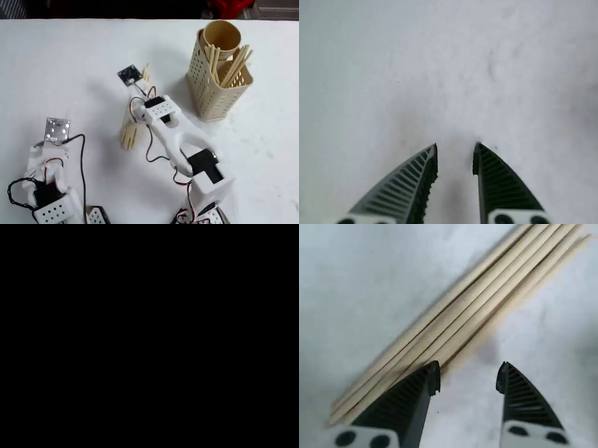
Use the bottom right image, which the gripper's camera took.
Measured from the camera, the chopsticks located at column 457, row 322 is 6 inches away.
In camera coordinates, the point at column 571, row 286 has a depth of 6 inches.
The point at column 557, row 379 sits 6 inches from the camera.
